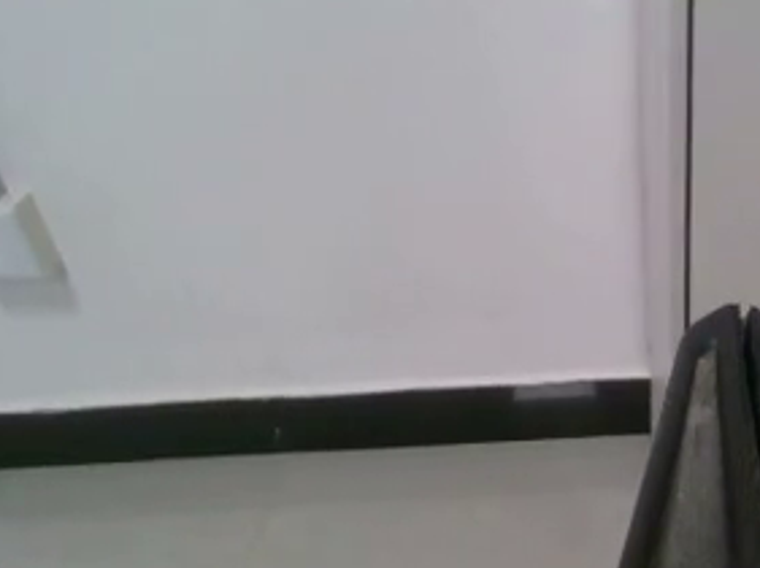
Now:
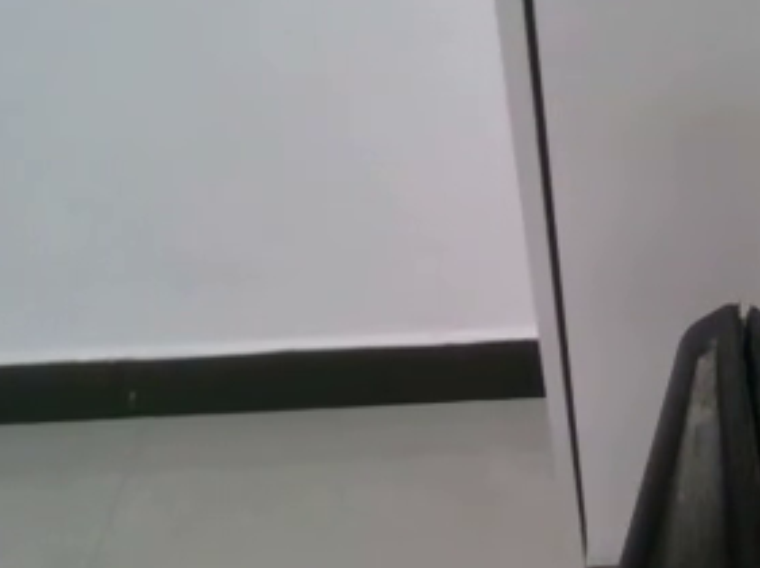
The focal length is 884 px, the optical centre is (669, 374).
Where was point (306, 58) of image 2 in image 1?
[469, 144]
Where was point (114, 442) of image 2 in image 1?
[263, 471]
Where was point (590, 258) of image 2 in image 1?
[728, 231]
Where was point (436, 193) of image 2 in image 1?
[553, 251]
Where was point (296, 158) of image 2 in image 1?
[448, 223]
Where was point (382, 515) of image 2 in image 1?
[497, 520]
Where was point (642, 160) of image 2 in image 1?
out of view
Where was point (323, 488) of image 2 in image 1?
[444, 501]
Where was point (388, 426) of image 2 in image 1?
[495, 453]
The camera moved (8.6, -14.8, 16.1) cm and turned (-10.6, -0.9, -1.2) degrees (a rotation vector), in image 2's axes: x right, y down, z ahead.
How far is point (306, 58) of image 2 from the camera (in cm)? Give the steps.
Same point in image 1: (469, 144)
Lens distortion: small
Without the rotation = (469, 144) rotated by (10.6, 0.9, 1.2) degrees = (477, -45)
Parallax in x = 477 − 306 = 171 px
Pixels from centre = 477 − 669 = -192 px
Depth = (focal length × move right − pixels from centre × move ahead) ÷ parallax = (884 × 8.6 − (-192) × 16.1) ÷ 171 = (7602.4 − (-3091.2)) ÷ 171 = 10693.6 ÷ 171 = 62.5 cm
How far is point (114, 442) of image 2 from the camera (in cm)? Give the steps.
Same point in image 1: (263, 471)
Lens distortion: small
Without the rotation = (263, 471) rotated by (10.6, 0.9, 1.2) degrees = (280, 299)
Parallax in x = 280 − 114 = 166 px
Pixels from centre = 280 − 669 = -389 px
Depth = (focal length × move right − pixels from centre × move ahead) ÷ parallax = (884 × 8.6 − (-389) × 16.1) ÷ 166 = (7602.4 − (-6262.9)) ÷ 166 = 13865.3 ÷ 166 = 83.5 cm
